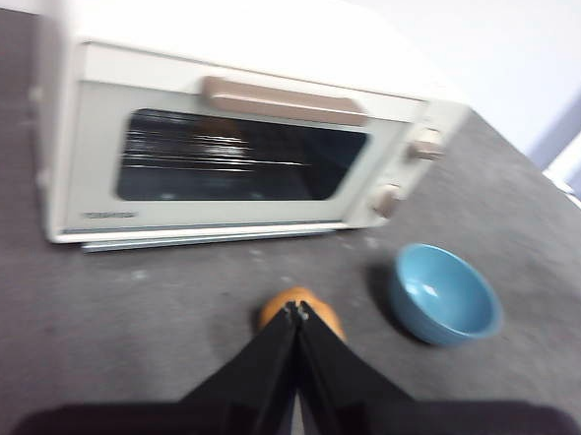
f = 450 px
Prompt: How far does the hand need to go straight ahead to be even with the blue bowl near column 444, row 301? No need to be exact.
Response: 35 cm

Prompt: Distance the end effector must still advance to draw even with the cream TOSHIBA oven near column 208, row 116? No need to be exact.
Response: 24 cm

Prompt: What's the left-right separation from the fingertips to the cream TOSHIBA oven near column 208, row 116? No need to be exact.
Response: left: 7 cm

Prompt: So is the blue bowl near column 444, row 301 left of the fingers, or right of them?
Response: right

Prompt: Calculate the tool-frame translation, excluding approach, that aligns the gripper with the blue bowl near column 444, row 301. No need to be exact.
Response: right: 17 cm / down: 19 cm

